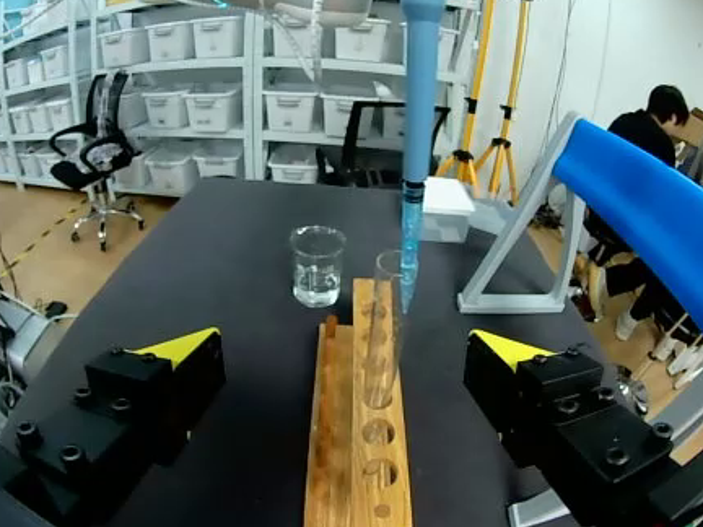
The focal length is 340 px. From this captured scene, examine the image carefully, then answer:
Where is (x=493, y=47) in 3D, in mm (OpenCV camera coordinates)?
(953, -1376, 1785)

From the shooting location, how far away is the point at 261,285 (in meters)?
0.448

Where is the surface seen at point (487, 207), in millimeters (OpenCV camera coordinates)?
(261, -102, 618)

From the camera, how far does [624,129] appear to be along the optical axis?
3.651 ft

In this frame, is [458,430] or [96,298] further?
[96,298]

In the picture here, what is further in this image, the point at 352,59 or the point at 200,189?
the point at 352,59

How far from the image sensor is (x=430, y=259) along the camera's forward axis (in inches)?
20.71

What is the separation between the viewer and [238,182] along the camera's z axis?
2.303 ft

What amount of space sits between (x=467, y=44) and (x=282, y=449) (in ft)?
6.727

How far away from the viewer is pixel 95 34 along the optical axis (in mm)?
1360

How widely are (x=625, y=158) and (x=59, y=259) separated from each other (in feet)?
7.582

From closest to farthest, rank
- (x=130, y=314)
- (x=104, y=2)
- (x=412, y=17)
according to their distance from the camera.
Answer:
1. (x=412, y=17)
2. (x=130, y=314)
3. (x=104, y=2)

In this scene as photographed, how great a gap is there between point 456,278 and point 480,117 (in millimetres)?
2006

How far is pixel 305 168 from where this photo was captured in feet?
6.042

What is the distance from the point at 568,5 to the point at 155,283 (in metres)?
2.781

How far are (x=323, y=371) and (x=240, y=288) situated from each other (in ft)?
0.575

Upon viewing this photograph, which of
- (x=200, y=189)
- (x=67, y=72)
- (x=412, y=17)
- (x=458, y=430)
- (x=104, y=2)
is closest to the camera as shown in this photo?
(x=412, y=17)

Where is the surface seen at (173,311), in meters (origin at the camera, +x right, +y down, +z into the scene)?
(-0.221, 0.066, 0.387)

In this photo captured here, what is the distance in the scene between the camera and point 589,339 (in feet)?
1.261

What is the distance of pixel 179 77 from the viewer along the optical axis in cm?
191.6

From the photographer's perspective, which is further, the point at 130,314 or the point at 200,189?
the point at 200,189

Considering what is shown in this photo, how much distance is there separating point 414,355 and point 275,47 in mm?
1719

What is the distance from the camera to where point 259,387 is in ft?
1.057
